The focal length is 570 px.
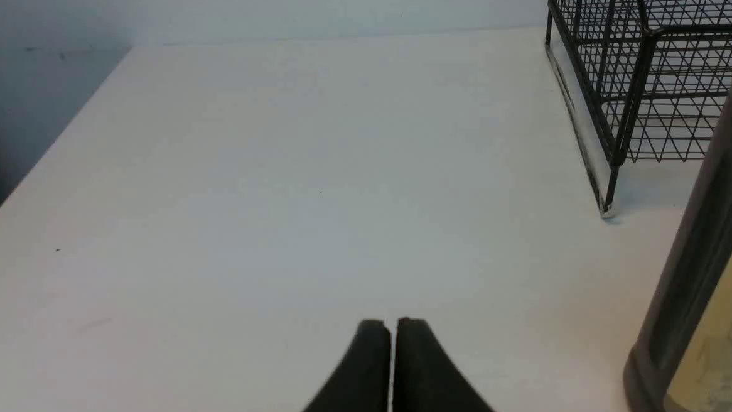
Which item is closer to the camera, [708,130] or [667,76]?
[708,130]

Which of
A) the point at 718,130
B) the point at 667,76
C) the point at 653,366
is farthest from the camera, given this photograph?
the point at 667,76

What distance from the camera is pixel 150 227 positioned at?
1.219 ft

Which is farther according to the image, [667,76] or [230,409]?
[667,76]

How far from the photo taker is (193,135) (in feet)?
1.498

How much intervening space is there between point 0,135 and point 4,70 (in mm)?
92

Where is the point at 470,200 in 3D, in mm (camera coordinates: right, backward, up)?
(70, -376, 4)

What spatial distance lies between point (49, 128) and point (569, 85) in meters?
0.566

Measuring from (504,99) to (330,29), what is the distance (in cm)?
20.6

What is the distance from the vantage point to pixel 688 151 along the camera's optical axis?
39.7 centimetres

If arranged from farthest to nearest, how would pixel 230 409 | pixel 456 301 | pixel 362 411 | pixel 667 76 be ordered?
pixel 667 76 > pixel 456 301 > pixel 230 409 > pixel 362 411

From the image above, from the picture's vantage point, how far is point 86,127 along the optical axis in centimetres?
47.5

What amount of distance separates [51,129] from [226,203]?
1.300 ft

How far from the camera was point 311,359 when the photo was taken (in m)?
0.285

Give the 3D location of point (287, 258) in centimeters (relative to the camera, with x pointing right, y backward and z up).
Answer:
(-4.7, -34.3, -3.2)

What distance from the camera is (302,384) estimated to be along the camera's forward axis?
0.275 meters

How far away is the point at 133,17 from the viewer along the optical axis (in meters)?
0.580

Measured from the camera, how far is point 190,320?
31.0cm

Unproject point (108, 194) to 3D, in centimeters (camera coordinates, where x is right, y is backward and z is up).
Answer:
(-17.9, -40.2, 0.8)

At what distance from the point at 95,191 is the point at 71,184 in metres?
0.023

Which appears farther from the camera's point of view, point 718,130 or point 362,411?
point 718,130

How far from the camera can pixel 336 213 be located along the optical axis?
37.3cm
